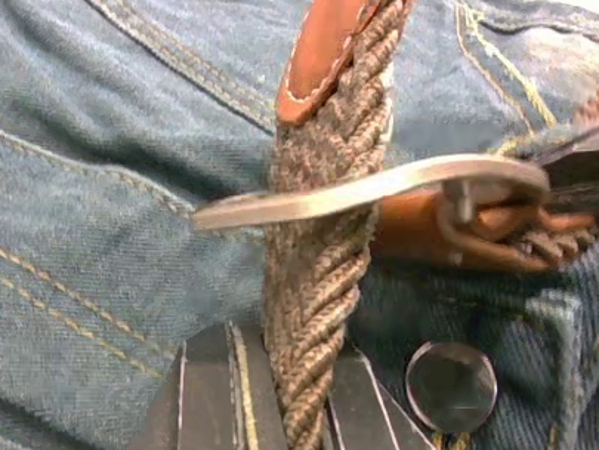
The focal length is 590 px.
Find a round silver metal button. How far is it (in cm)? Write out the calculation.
Pixel: (450, 376)
Edges: (451, 342), (451, 434)
Apparent span = 434 - 342 = 92 px
Real span ≈ 1.6 cm
Distance = focal length × real span / apparent span = 590 × 1.6 / 92 = 10.3 cm
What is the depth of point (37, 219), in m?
0.134
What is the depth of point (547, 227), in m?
0.093
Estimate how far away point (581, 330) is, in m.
0.093
